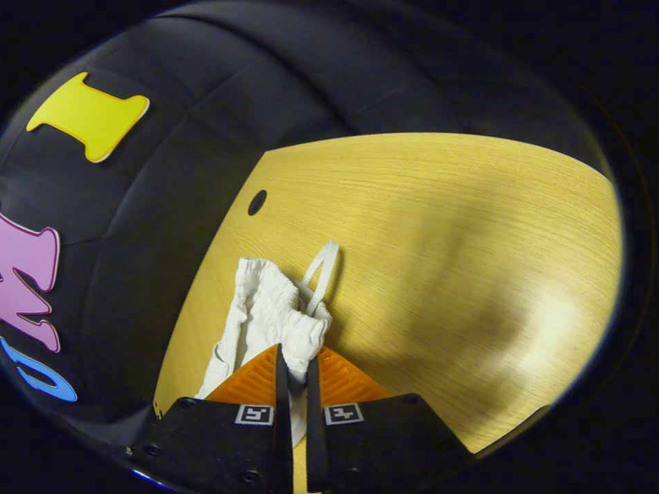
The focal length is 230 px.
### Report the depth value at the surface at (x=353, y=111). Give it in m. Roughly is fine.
About 0.45 m from the camera.

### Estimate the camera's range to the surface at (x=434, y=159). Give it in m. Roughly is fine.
0.17 m or so.

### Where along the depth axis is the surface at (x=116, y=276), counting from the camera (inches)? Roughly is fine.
The camera is 12 in from the surface at (x=116, y=276).

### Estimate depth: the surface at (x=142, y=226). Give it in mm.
347 mm from the camera.

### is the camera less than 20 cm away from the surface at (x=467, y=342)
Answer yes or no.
Yes.

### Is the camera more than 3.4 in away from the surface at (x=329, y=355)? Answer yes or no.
Yes.

